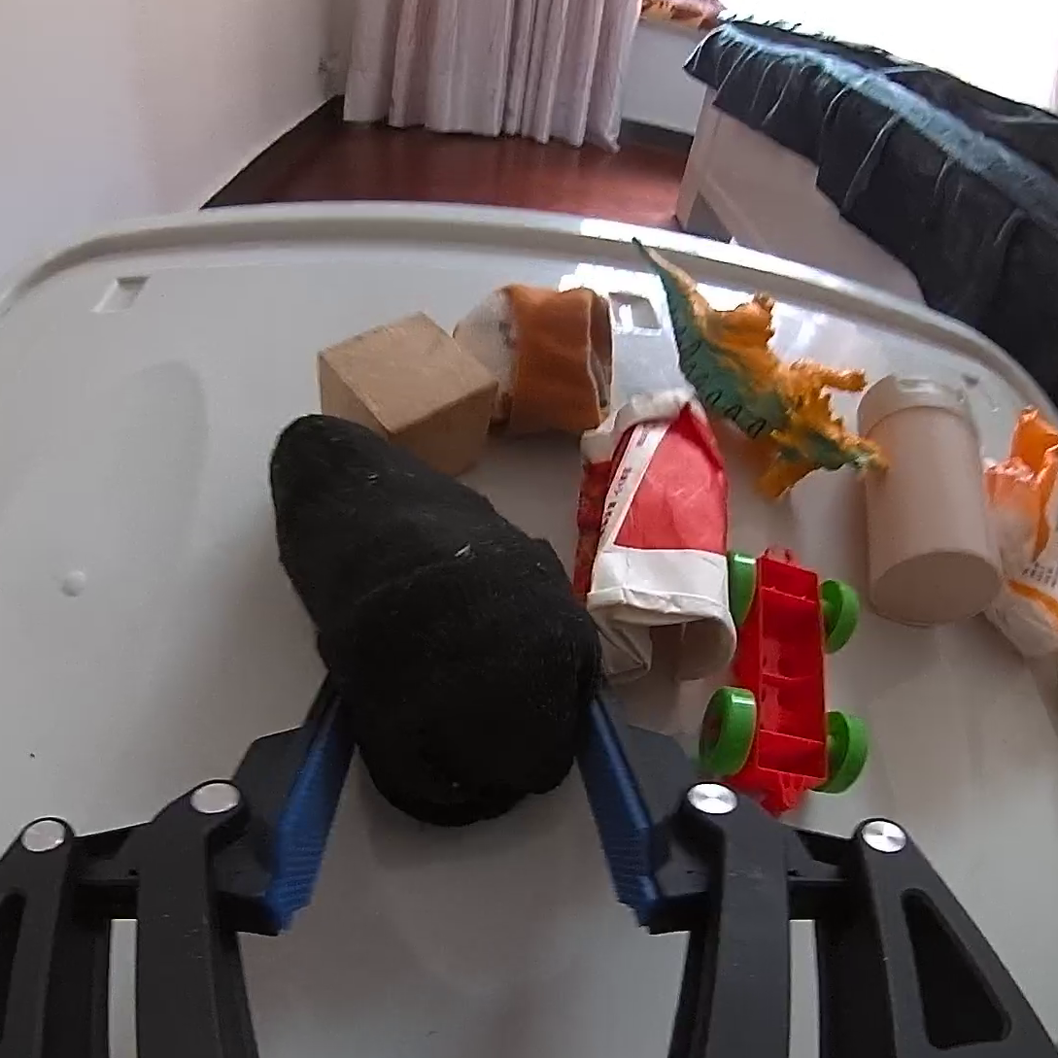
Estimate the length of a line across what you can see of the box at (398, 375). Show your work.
Physical size ≈ 4.6 cm
Endpoints: (335, 344), (491, 422)
Apparent size = sqrt((491 - 335)^2 + (422 - 344)^2) = 174 px
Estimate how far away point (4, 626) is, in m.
0.13
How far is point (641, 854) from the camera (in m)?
0.07
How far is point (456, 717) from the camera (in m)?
0.09
